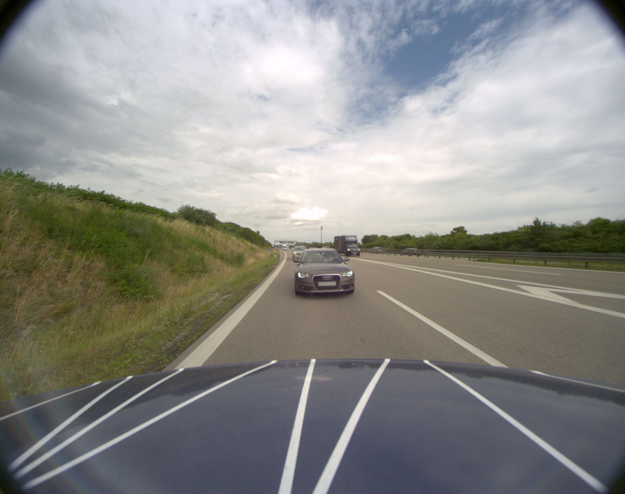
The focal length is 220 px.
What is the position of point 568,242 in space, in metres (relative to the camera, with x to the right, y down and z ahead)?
(33.83, -0.94, 29.11)

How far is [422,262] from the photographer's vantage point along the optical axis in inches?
785

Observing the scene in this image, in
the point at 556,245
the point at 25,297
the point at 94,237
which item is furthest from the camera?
the point at 556,245

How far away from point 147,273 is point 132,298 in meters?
1.40

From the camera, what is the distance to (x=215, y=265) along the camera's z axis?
16.1 meters

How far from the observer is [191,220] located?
4592 centimetres

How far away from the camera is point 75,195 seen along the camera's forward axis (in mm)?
18247

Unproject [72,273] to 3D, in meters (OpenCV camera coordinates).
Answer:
(-7.44, 0.74, 6.76)

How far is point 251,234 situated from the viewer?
194 feet

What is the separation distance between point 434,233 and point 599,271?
69.9m

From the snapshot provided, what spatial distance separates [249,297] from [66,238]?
7.29 metres

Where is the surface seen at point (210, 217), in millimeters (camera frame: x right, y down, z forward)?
(-23709, -7273, 50243)

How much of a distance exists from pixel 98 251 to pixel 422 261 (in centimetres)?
2257

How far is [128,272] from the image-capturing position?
24.7 ft

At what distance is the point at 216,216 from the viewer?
53962mm

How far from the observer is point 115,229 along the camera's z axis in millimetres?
10381

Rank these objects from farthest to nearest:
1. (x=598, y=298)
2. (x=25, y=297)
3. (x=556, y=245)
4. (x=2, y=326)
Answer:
(x=556, y=245) → (x=598, y=298) → (x=25, y=297) → (x=2, y=326)

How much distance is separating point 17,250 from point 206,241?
670 inches

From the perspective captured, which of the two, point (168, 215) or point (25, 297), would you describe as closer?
point (25, 297)

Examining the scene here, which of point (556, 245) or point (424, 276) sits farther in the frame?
point (556, 245)

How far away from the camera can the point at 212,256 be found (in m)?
18.1

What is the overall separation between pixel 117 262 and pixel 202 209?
4619 cm

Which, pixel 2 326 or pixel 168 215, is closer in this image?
pixel 2 326
